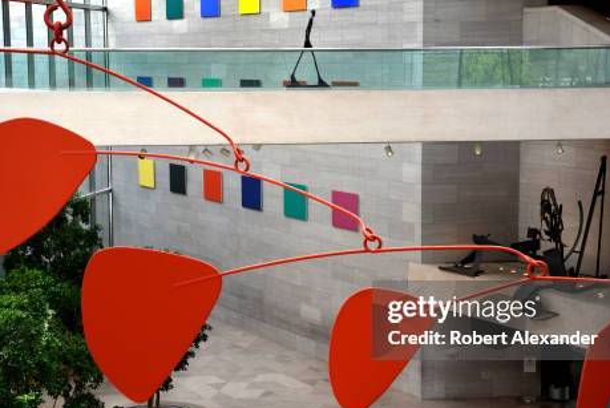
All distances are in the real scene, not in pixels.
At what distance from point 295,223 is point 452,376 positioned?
20.2 feet

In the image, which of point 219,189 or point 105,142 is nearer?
point 105,142

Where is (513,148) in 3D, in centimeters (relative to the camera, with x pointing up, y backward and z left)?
(127, -2416, -474)

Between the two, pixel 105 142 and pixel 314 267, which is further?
pixel 314 267

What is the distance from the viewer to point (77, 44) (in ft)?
109

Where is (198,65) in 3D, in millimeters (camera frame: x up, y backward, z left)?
(2346, -18051, 1805)

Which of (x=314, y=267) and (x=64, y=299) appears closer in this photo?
(x=64, y=299)

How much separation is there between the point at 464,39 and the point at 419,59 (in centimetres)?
515

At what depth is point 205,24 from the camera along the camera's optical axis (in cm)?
3040

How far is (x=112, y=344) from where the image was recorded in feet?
20.7

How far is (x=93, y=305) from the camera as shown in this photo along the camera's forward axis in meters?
6.28

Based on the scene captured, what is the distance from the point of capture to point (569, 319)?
66.5 ft

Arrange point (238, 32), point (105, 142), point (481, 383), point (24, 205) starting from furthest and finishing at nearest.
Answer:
point (238, 32), point (481, 383), point (105, 142), point (24, 205)

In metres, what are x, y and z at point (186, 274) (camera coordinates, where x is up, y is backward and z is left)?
(-0.41, -6.23, 0.70)

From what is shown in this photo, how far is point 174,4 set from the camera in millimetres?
31378

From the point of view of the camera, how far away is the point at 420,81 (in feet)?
60.8

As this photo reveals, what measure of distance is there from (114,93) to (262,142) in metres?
2.59

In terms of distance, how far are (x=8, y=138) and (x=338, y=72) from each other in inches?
480

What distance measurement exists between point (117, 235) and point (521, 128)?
19.9 meters

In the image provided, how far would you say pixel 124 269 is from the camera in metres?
6.26

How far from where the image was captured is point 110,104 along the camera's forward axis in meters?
17.7

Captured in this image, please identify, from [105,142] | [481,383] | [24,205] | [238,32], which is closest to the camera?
[24,205]

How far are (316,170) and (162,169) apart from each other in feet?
25.6
